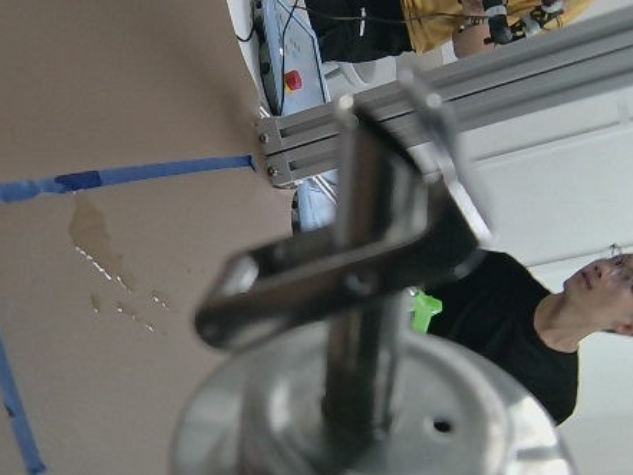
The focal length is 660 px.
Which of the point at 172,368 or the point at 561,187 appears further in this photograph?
the point at 561,187

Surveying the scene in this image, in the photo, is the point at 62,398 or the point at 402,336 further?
the point at 62,398

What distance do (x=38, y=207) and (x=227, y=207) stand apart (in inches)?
8.78

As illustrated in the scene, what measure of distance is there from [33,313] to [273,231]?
328 mm

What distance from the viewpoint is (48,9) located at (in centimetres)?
38.7

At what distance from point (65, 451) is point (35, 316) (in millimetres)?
68

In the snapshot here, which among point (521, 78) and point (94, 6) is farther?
point (521, 78)

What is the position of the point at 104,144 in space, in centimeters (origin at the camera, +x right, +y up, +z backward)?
(-13.3, 5.8, -40.8)

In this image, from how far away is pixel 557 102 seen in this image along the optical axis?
21.66 inches

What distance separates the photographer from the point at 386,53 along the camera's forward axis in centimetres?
174.5

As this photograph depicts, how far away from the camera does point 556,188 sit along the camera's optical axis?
93.61 inches

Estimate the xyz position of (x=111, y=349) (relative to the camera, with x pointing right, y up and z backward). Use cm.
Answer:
(-11.6, -6.3, -36.9)

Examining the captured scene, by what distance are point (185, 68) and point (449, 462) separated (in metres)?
0.457

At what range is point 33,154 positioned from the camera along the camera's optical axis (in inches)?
13.66

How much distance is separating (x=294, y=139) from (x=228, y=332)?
1.628ft

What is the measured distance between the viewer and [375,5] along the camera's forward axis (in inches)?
63.94

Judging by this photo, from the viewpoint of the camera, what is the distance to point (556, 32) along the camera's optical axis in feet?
1.781

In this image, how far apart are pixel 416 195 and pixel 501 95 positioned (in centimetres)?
47.0

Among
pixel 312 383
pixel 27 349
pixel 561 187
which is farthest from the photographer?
pixel 561 187

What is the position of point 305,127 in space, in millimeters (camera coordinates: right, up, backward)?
(-11, 103, -622)

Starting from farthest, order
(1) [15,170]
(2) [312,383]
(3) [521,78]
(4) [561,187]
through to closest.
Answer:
1. (4) [561,187]
2. (3) [521,78]
3. (1) [15,170]
4. (2) [312,383]

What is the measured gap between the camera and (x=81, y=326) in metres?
0.349

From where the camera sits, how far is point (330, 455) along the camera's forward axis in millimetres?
145
